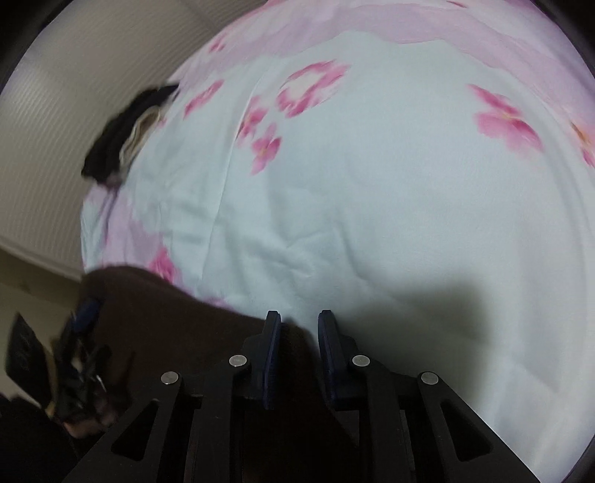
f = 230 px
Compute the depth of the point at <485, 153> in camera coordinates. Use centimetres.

roughly 7.5 cm

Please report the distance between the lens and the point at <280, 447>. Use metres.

roughly 0.084 m

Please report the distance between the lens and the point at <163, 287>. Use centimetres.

roughly 18.6 cm

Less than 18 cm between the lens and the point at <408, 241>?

yes

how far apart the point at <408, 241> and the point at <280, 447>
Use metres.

roughly 0.117 m

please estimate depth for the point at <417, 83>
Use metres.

roughly 0.094 m

